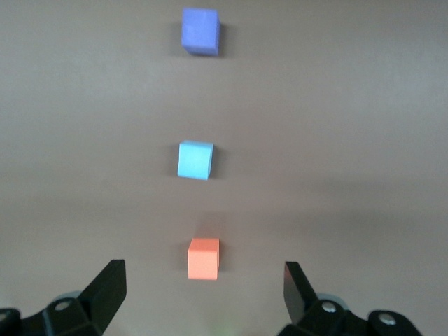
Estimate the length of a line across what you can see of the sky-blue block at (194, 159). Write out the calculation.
Real size ≈ 5.9 cm
Endpoints: (179, 158), (211, 161)
Size in the image = √((211 − 179)² + (161 − 158)²) = 32 px
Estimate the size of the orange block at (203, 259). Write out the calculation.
Real size ≈ 8.6 cm
Endpoints: (203, 238), (203, 279)
Size in the image = 279 − 238 = 41 px
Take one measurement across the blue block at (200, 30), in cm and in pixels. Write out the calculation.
Real size ≈ 6.6 cm
Endpoints: (182, 30), (219, 32)
Size in the image = √((219 − 182)² + (32 − 30)²) = 37 px
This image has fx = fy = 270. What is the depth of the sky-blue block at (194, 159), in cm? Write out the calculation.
Depth = focal length × real size / size in the image = 270 × 5.9 / 32 = 49.8 cm
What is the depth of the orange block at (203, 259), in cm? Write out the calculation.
Depth = focal length × real size / size in the image = 270 × 8.6 / 41 = 56.6 cm
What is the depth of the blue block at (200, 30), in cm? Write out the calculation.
Depth = focal length × real size / size in the image = 270 × 6.6 / 37 = 48.2 cm
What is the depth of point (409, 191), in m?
0.567
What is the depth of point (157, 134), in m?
0.565
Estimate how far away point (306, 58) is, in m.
0.522
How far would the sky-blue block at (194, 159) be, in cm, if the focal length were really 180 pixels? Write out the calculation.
Depth = focal length × real size / size in the image = 180 × 5.9 / 32 = 33.2 cm
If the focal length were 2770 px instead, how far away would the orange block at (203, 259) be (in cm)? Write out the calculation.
Depth = focal length × real size / size in the image = 2770 × 8.6 / 41 = 581.0 cm
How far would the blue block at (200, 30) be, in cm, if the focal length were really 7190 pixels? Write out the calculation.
Depth = focal length × real size / size in the image = 7190 × 6.6 / 37 = 1282.5 cm
